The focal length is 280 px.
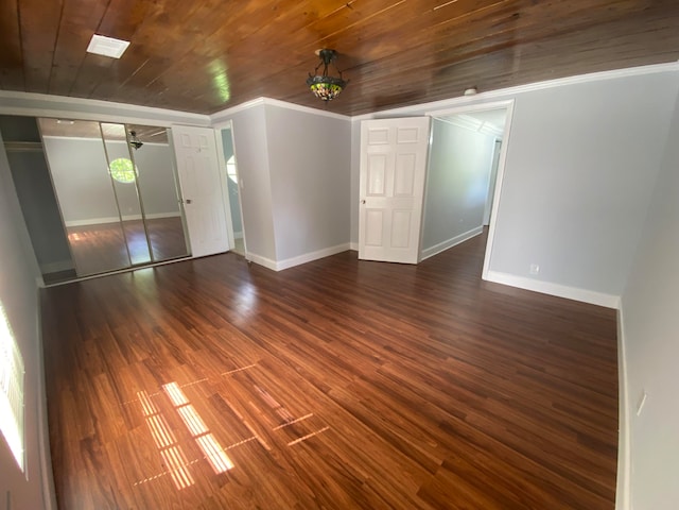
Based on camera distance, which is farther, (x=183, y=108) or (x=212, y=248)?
(x=212, y=248)

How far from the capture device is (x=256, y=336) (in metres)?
2.55

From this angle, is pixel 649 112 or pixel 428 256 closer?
pixel 649 112

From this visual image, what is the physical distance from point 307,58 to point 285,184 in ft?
6.29

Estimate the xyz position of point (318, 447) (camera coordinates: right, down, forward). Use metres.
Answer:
(-0.11, 1.05, 1.51)

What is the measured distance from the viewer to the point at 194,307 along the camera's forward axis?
10.1 feet

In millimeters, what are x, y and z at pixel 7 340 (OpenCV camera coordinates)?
(-1597, 411, 1328)

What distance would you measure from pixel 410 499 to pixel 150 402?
5.46ft

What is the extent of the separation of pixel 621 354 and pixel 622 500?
4.83 ft

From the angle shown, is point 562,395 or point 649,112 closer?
point 562,395

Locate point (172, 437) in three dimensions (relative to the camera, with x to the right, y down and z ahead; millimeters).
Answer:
(-953, 1038, 1573)

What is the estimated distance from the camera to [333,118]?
4543 mm

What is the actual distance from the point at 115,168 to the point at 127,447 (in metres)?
5.34

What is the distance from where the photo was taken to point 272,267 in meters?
4.29

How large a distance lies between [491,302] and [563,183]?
1541 millimetres

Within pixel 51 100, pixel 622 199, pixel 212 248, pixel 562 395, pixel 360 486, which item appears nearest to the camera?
pixel 360 486

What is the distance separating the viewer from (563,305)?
10.1 ft

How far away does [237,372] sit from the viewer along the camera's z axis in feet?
6.83

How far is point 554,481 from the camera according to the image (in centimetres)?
134

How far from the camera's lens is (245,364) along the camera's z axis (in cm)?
216

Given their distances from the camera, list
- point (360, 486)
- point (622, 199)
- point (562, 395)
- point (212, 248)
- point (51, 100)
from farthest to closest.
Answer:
point (212, 248), point (51, 100), point (622, 199), point (562, 395), point (360, 486)

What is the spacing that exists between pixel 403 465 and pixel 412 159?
149 inches

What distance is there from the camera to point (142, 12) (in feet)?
5.48
